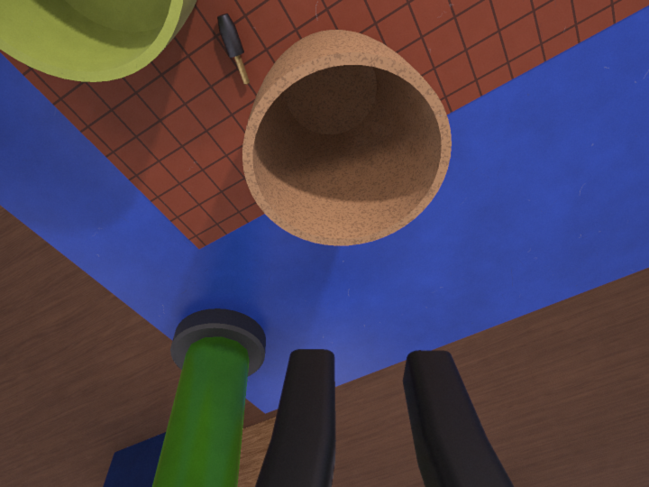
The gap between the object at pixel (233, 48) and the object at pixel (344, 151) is 0.017 metres.
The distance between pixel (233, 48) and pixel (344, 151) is 0.092 metres.
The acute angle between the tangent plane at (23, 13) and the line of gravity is 2 deg.
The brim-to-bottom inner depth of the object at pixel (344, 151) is 0.104 metres.
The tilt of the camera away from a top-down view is 38 deg.
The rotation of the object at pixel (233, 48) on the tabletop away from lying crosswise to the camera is 76 deg.
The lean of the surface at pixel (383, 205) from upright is 2 deg.
